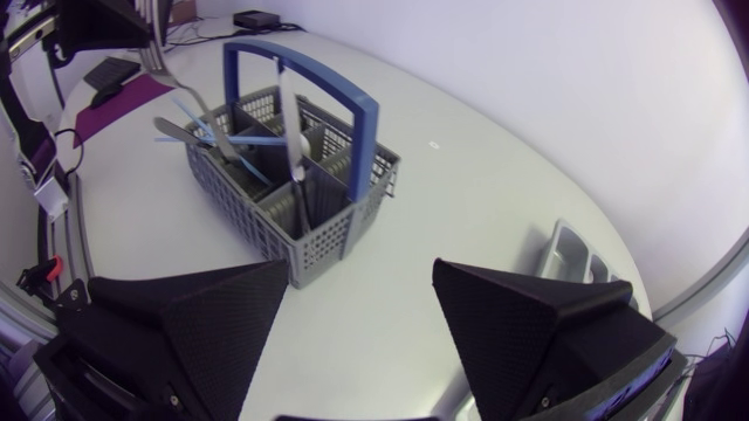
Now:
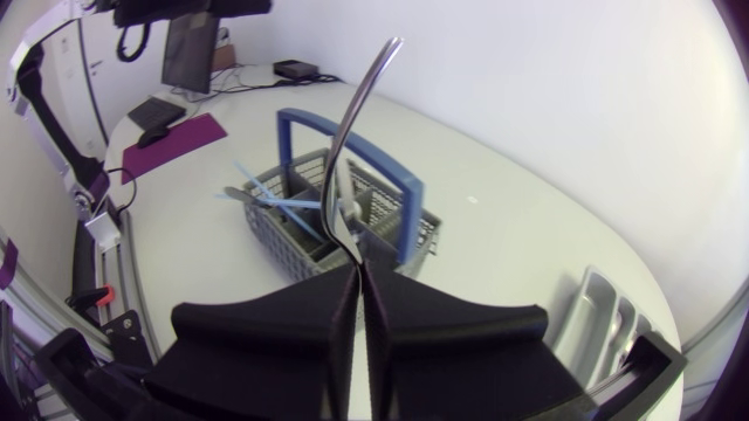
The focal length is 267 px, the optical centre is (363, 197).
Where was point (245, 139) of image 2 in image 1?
[197, 88]
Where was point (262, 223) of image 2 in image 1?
[203, 166]
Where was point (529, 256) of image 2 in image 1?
[495, 207]
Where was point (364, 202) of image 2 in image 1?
[314, 140]
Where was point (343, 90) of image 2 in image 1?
[304, 38]
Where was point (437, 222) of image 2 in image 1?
[394, 159]
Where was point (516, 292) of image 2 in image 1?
[482, 244]
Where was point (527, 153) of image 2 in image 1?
[493, 106]
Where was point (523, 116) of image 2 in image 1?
[491, 68]
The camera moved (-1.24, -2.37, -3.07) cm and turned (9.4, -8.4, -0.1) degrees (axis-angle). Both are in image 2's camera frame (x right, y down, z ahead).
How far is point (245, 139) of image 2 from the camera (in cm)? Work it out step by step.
Same point in image 1: (197, 88)
Lens distortion: too large to triangulate
Depth ≈ 66.0 cm
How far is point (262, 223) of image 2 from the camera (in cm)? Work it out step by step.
Same point in image 1: (203, 166)
Lens distortion: too large to triangulate
Depth ≈ 31.5 cm
